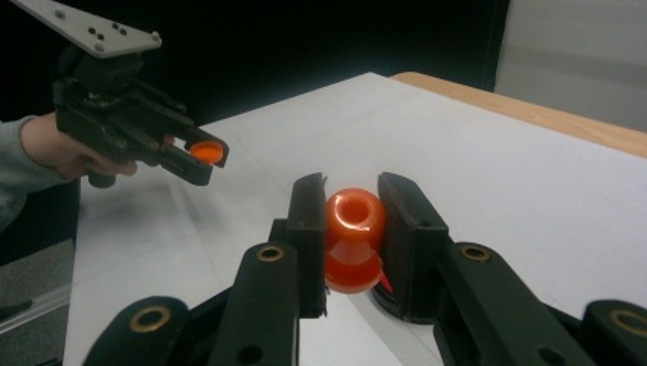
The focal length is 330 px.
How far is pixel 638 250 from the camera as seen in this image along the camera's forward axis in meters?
0.233

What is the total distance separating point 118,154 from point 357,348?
218 millimetres

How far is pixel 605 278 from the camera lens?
0.717ft

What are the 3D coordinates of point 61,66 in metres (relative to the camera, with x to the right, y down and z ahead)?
(-0.190, -0.085, 0.240)

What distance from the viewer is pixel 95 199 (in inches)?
14.80

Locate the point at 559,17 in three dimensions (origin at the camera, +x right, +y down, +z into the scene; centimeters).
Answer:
(93.6, -65.4, 130.3)

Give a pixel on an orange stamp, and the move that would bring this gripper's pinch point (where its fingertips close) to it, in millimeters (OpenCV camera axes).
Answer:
(354, 237), offset (-1, 7, -32)

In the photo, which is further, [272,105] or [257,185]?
[272,105]

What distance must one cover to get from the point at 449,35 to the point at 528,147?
40.94 inches

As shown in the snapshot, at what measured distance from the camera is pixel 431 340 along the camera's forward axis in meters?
0.199

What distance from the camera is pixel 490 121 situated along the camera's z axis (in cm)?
41.7

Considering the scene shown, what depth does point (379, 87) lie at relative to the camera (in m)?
0.554

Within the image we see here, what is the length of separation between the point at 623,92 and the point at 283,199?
1.536 m

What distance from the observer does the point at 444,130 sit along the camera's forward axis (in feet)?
1.353

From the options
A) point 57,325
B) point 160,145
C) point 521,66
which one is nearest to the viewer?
point 160,145

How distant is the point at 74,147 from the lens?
26.9 cm

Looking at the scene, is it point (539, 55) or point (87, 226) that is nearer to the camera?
point (87, 226)

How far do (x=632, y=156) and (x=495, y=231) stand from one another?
0.186 metres
